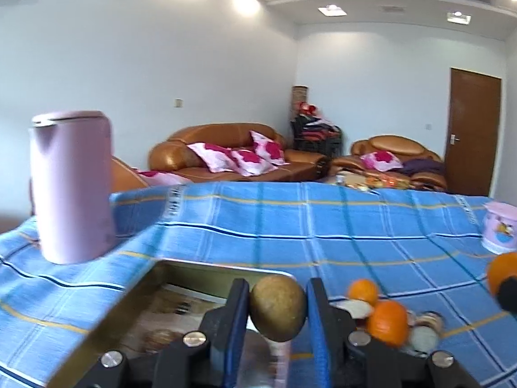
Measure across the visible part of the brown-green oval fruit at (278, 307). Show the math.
True size ≈ 2.9 cm
Edges: (278, 274), (278, 342)
Apparent size = 342 - 274 = 68 px
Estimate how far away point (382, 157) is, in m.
3.362
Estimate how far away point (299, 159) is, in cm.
348.7
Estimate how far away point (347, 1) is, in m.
2.916
